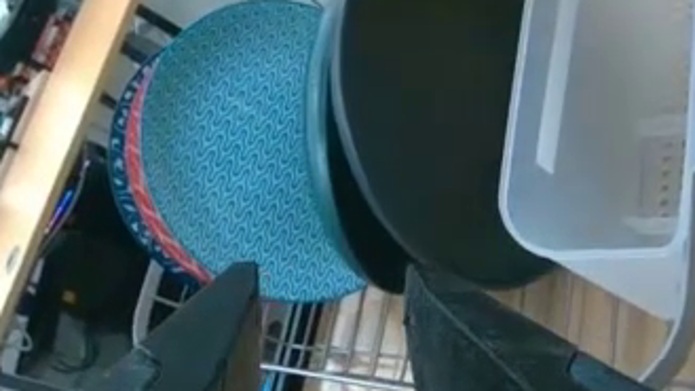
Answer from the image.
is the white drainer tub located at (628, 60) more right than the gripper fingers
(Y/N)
Y

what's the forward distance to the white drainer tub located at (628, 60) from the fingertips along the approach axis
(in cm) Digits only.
20.9

